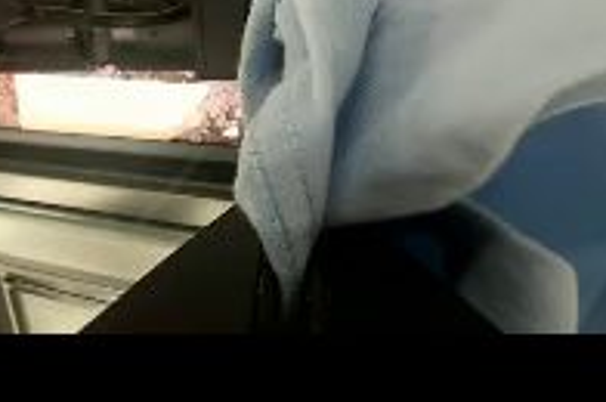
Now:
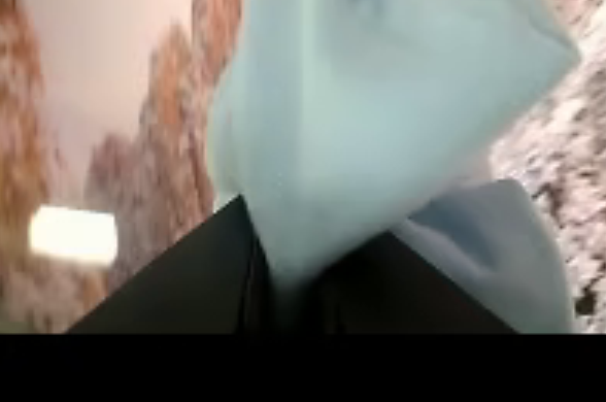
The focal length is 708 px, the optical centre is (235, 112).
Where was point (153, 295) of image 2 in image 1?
on the gripper
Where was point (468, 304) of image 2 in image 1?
on the gripper
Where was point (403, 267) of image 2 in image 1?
on the gripper
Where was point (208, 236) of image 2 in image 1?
on the gripper
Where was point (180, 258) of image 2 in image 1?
on the gripper
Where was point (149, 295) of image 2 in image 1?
on the gripper
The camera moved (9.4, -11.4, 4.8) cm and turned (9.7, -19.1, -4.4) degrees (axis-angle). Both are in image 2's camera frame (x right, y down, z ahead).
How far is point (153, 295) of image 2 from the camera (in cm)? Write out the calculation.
In image 1: it moves with the camera, so can't triangulate
Estimated depth ≈ 11.4 cm
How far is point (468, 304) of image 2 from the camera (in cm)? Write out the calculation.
In image 1: it moves with the camera, so can't triangulate
Estimated depth ≈ 11.1 cm
